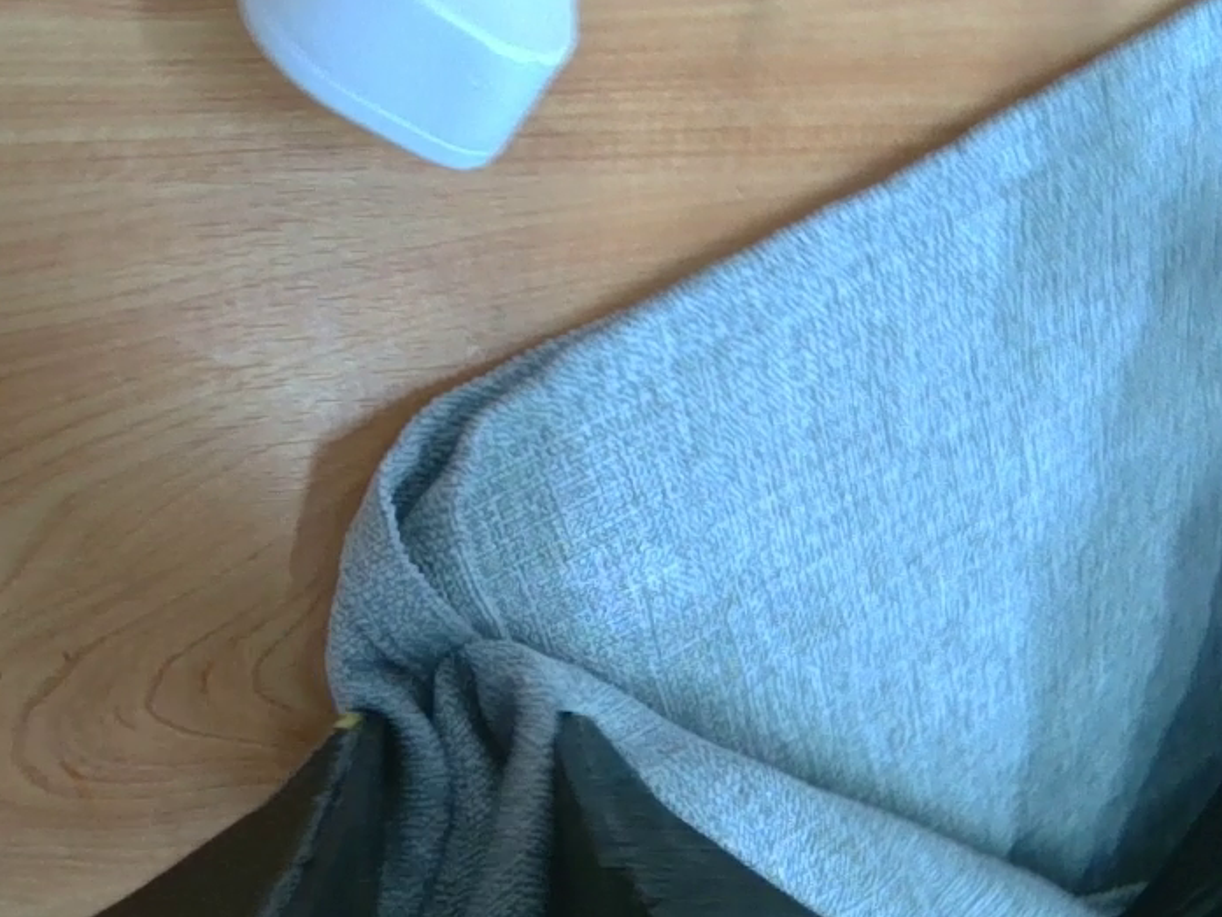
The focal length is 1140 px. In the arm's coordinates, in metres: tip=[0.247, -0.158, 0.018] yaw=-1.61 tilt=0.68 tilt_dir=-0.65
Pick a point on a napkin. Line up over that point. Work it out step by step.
Napkin: pixel (917, 484)
Spot straight below the gripper: (467, 743)
Gap right in the picture ~ 0.084 m
Gap up in the picture ~ 0.025 m
Picture right, in the arm's axes = (cos(yaw), sin(yaw)) = (cos(-1.61), sin(-1.61)) = (-0.039, -0.999)
Picture up, in the arm's axes = (-sin(yaw), cos(yaw)) = (0.999, -0.039)
Move = gap right * picture right + gap up * picture up = 0.084 * (-0.039, -0.999) + 0.025 * (0.999, -0.039) = (0.022, -0.085) m
New position = tip + move = (0.247, -0.158) + (0.022, -0.085) = (0.269, -0.243) m
Distance to move = sqrt(0.022**2 + (-0.085)**2) = 0.088 m
Lined up before the move (within 0.02 m)? 0.088 >= 0.02, so no
